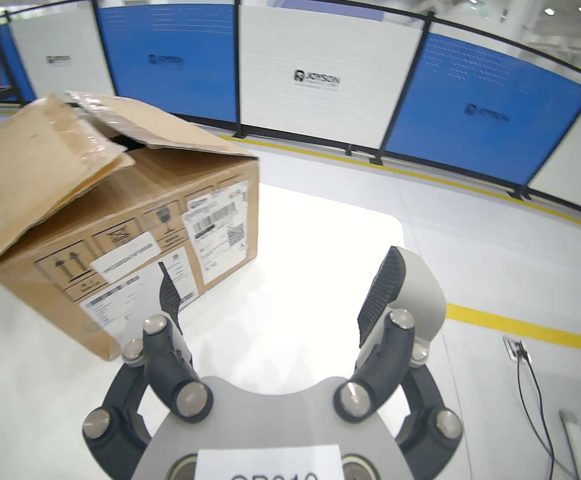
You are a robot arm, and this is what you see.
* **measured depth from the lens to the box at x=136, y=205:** 0.17 m
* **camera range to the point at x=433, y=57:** 1.60 m
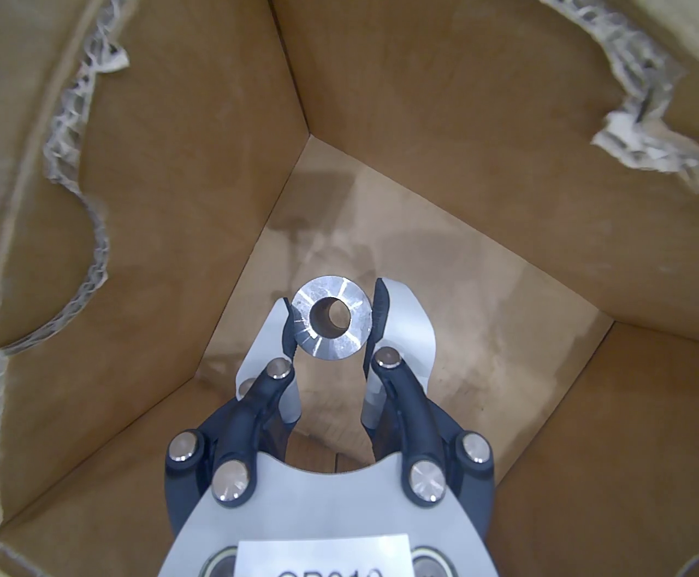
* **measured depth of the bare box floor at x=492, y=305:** 0.21 m
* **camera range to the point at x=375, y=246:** 0.21 m
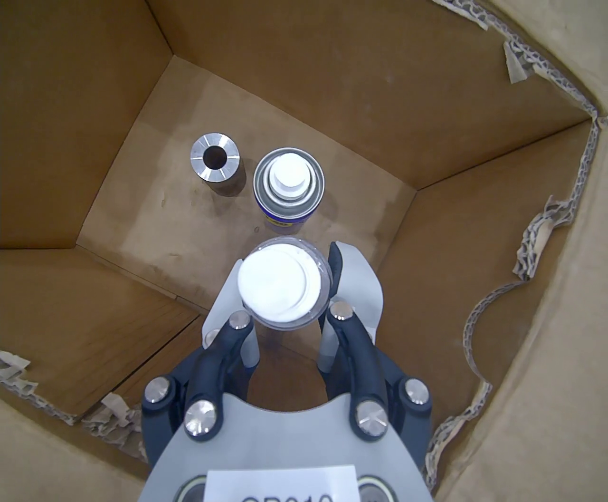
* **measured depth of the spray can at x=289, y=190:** 0.13 m
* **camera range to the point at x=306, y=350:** 0.25 m
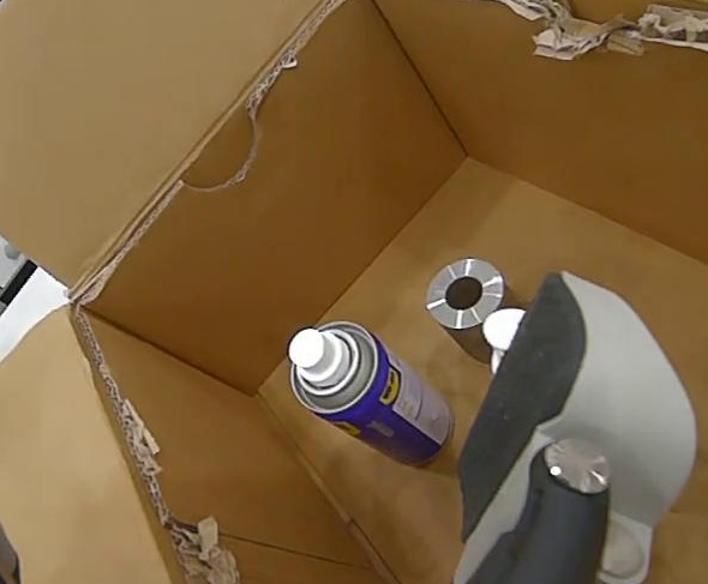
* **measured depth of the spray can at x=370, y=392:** 0.25 m
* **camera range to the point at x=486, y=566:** 0.08 m
